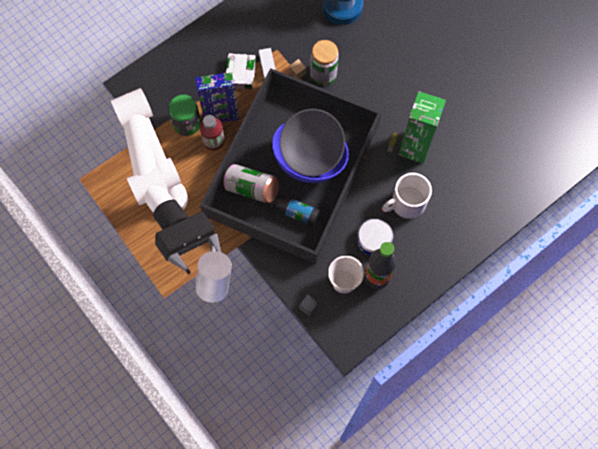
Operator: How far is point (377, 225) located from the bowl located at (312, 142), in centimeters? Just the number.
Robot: 26
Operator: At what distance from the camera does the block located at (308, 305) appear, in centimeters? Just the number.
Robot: 200
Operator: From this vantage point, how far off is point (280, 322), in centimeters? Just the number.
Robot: 297
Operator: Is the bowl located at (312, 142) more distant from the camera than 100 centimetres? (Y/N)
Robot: Y
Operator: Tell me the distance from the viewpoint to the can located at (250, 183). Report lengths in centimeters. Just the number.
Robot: 203
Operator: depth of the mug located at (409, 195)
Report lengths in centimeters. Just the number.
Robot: 212
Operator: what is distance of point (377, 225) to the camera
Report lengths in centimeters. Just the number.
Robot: 206
